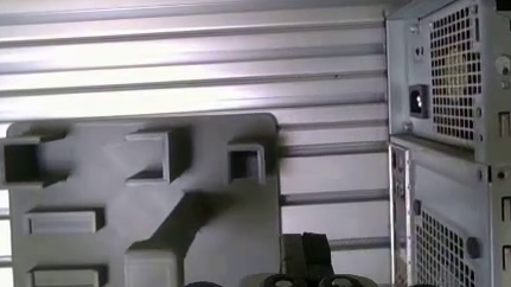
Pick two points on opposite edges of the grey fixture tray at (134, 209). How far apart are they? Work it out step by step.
Actual size ≈ 21.6 cm
Edge pixels: (12, 237), (278, 228)
Size in the image = √((278 - 12)² + (237 - 228)²) = 266 px
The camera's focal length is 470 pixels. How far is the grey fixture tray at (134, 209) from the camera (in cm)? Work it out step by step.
Depth = focal length × actual size / size in the image = 470 × 21.6 / 266 = 38.2 cm
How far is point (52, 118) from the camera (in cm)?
38.1
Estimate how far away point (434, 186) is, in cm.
27.5
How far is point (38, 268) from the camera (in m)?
0.372
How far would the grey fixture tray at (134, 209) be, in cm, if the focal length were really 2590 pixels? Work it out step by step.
Depth = focal length × actual size / size in the image = 2590 × 21.6 / 266 = 210.3 cm
